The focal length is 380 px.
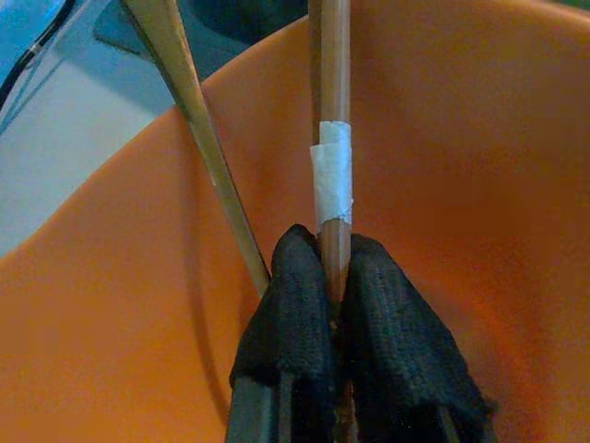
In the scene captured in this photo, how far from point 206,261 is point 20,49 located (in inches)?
12.82

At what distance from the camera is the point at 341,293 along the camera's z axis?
80 mm

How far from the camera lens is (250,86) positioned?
0.109 meters

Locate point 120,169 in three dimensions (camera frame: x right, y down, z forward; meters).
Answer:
(-0.057, -0.018, 0.119)

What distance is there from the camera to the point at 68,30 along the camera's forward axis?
318 mm

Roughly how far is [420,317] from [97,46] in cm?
33.0

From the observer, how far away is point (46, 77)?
12.05 inches

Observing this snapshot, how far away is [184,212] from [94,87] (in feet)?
0.698

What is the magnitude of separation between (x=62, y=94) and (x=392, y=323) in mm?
324

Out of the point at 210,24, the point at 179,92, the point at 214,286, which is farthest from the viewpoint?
the point at 210,24

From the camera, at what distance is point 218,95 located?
111 millimetres

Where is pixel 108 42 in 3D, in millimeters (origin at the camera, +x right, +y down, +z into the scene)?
(-147, -141, 284)

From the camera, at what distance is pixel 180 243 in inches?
5.00

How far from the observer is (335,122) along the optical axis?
8.1 cm

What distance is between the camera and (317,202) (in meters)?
0.083

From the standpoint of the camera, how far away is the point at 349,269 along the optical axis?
3.11 inches

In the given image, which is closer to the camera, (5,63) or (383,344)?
(383,344)

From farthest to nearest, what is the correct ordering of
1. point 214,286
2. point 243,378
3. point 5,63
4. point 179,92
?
point 5,63 > point 214,286 > point 179,92 > point 243,378

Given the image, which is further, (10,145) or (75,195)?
(10,145)

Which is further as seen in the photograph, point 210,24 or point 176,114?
point 210,24

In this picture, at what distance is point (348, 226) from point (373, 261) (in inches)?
0.43

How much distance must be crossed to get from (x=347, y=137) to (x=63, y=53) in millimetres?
333

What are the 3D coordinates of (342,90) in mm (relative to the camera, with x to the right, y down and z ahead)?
(9, -29, 81)
